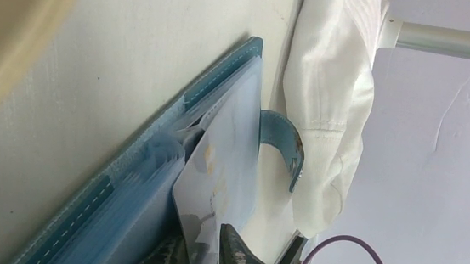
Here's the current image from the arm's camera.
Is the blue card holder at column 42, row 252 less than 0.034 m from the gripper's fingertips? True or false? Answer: false
